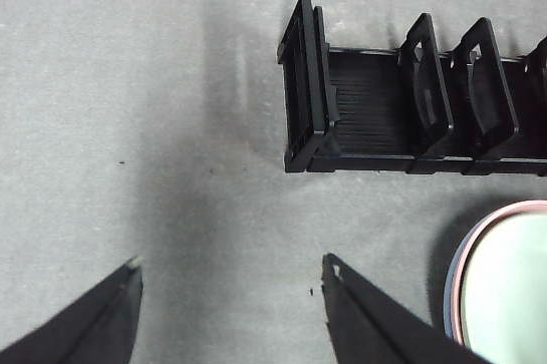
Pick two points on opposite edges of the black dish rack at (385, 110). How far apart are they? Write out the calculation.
Actual size ≈ 12.7 cm
Edges: (411, 173), (413, 25)
Apparent size = √((413 - 411)² + (173 - 25)²) = 148 px
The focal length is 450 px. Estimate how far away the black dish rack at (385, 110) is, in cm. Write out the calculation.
Distance from the camera = focal length × actual size / apparent size = 450 × 12.7 / 148 = 38.6 cm
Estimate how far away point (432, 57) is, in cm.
36.0
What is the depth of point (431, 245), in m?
0.384
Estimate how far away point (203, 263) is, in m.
0.354
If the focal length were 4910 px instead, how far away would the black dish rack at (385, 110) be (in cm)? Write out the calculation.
Distance from the camera = focal length × actual size / apparent size = 4910 × 12.7 / 148 = 421.3 cm
